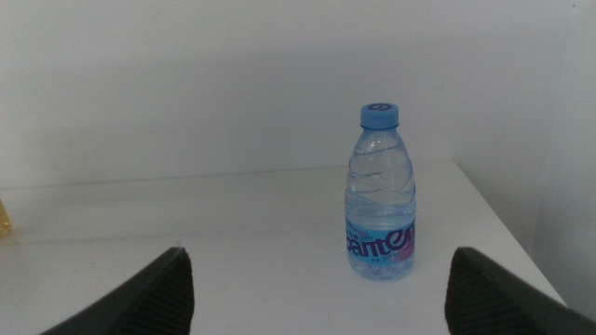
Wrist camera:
Which way should I jog the tool to line it up with the bottle, left or right? Answer: The answer is right.
Approach-axis distance from fingertips to the bottle, please. Answer: 24 cm in the pointing direction.
